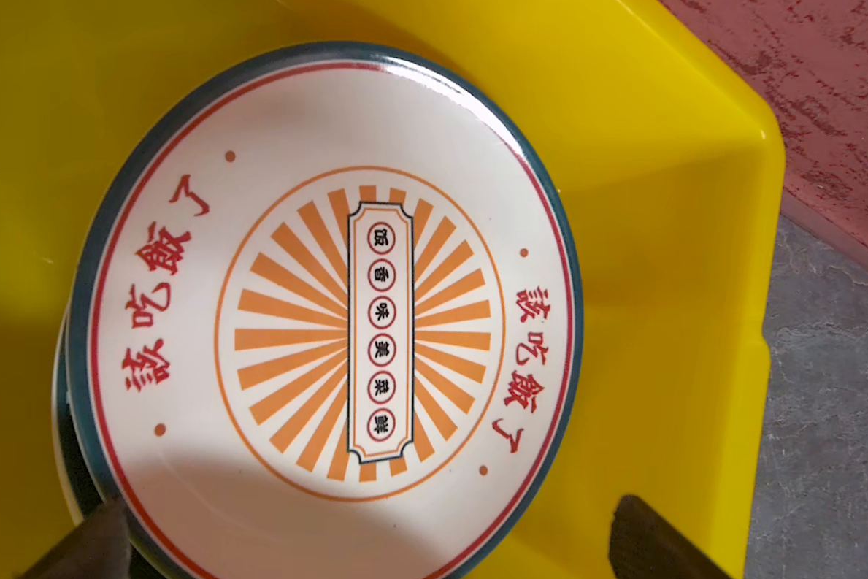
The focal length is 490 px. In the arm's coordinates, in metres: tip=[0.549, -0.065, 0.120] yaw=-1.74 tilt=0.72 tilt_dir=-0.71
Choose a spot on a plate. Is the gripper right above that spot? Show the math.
Plate: at (324, 363)
Going straight down, the gripper lands at: (269, 443)
Offset right in the image: about 0.018 m
Offset up in the image: about 0.023 m
Image right, in the arm's axes = (cos(yaw), sin(yaw)) = (cos(-1.74), sin(-1.74)) = (-0.168, -0.986)
Image up, in the arm's axes = (-sin(yaw), cos(yaw)) = (0.986, -0.168)
Move = offset right * image right + offset up * image up = 0.018 * (-0.168, -0.986) + 0.023 * (0.986, -0.168) = (0.020, -0.022) m
New position = tip + move = (0.549, -0.065) + (0.020, -0.022) = (0.569, -0.087) m
Distance to move = sqrt(0.020^2 + (-0.022)^2) = 0.030 m
Lined up (within 0.02 m)? 0.030 >= 0.02, so no
